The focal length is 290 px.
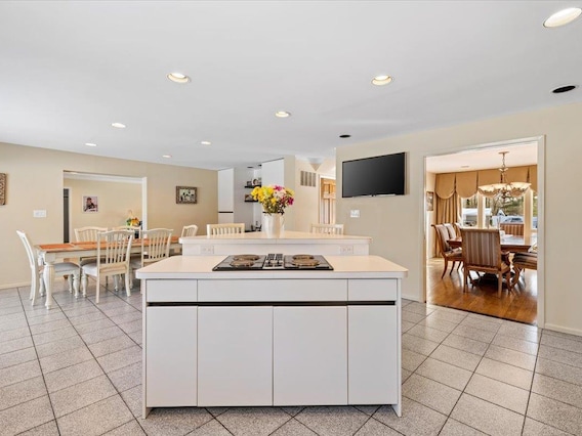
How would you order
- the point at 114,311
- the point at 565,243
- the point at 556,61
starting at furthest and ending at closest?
the point at 114,311 > the point at 565,243 > the point at 556,61

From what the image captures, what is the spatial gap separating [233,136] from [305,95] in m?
1.69

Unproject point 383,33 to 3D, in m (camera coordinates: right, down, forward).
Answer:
(0.55, -1.10, 1.73)

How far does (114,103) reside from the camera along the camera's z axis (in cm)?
280

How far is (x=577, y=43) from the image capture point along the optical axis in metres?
1.83

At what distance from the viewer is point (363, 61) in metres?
2.06

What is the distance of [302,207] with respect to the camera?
5629 mm

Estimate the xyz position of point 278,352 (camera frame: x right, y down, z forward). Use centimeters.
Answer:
(-8, 79, 168)

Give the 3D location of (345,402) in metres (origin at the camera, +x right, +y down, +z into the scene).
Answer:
(0.32, 1.08, 1.69)

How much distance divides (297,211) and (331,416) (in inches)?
160

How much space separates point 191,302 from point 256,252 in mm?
790

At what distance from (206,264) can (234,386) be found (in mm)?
745

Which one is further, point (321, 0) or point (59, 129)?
point (59, 129)

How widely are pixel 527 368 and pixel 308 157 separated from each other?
4.22m

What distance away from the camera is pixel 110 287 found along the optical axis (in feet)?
15.0

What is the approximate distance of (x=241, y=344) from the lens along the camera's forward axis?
167 cm

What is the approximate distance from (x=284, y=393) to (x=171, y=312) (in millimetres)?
808

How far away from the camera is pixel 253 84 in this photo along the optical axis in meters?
2.41

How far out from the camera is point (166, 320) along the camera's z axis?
1.63 metres

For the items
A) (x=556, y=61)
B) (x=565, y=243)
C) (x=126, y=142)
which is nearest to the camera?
(x=556, y=61)

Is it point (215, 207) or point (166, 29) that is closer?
point (166, 29)

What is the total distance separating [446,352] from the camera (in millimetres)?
2491

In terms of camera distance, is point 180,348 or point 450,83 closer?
point 180,348
